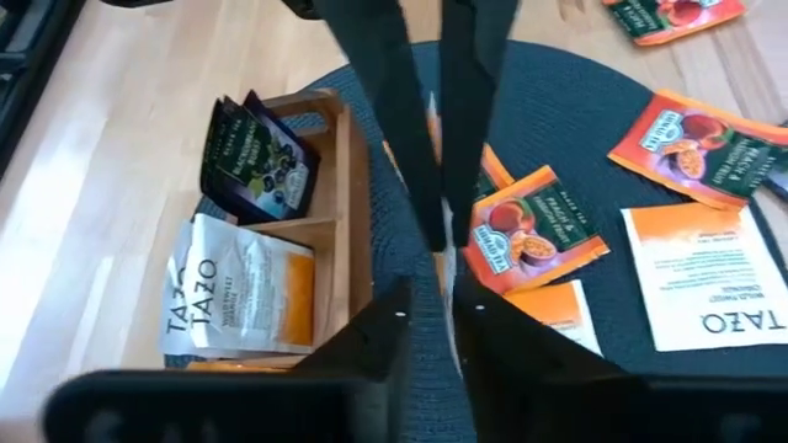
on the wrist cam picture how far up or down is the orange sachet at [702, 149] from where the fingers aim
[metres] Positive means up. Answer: +0.017
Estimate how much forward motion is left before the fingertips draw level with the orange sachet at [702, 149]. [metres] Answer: 0.145
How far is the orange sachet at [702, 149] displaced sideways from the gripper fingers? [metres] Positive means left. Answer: -0.174
